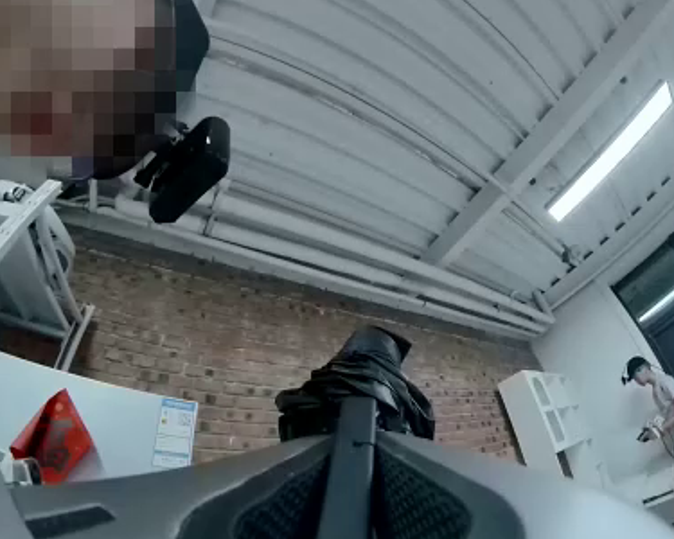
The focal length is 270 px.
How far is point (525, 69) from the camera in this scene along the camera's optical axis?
113.3cm

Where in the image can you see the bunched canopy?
[358, 390]

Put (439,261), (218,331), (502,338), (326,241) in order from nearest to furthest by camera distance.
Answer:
(218,331), (326,241), (439,261), (502,338)

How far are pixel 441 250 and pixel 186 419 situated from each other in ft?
6.119

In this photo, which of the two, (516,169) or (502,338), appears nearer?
(516,169)

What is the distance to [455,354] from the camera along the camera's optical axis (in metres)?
1.923

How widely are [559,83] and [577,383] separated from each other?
268.9cm

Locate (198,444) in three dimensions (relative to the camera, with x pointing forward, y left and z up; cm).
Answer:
(86.5, 54.9, -66.4)

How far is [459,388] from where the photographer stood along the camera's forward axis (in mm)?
1683

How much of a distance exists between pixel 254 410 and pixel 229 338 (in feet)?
1.207

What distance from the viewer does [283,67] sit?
3.806ft

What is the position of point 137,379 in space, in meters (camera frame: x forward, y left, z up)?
(0.919, 0.823, -0.431)

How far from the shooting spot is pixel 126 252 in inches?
50.38

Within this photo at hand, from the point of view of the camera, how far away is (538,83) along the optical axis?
3.864ft

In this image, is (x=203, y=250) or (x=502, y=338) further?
(x=502, y=338)

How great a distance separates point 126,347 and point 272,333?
0.690 meters

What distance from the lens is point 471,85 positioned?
1232mm

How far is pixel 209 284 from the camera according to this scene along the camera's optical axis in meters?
1.401
